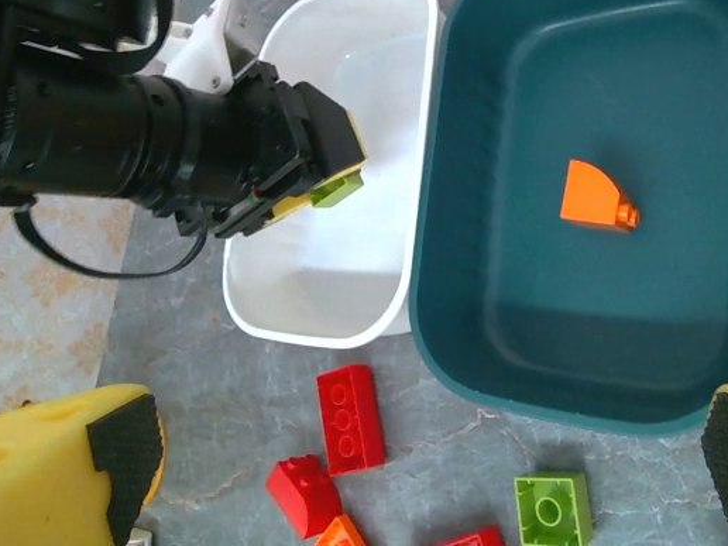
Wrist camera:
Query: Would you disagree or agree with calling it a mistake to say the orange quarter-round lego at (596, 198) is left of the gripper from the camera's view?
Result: agree
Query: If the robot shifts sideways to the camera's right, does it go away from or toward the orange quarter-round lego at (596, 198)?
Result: toward
